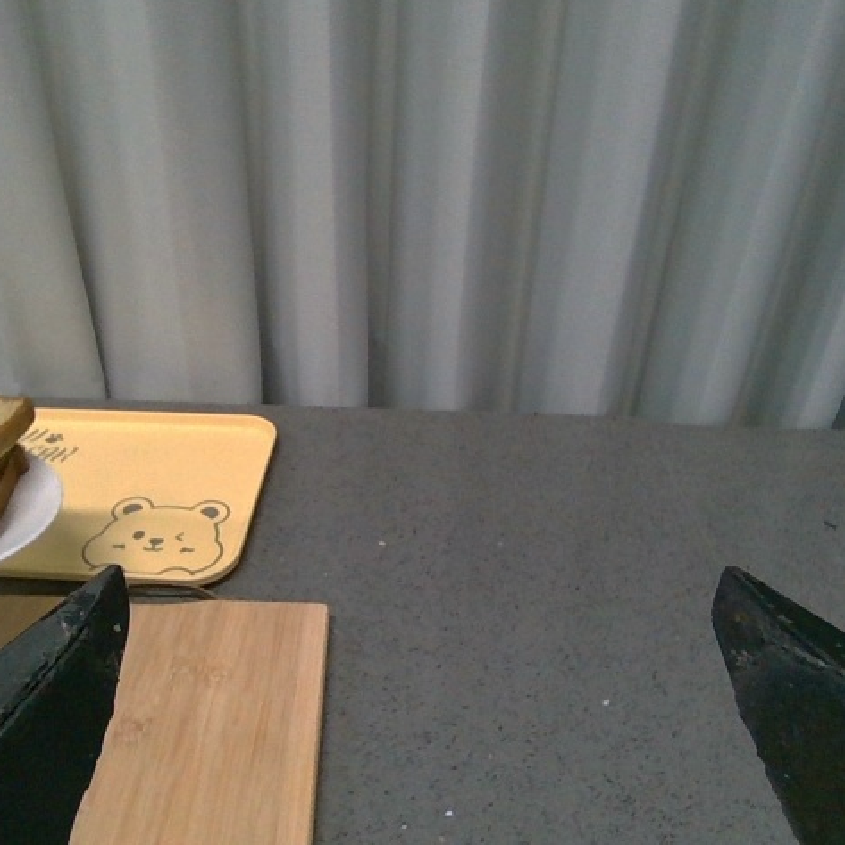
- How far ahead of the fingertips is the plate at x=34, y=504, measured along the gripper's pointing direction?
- 265 millimeters.
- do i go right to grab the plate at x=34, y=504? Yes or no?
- No.
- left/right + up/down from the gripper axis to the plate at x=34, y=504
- 195 millimeters left; 182 millimeters down.
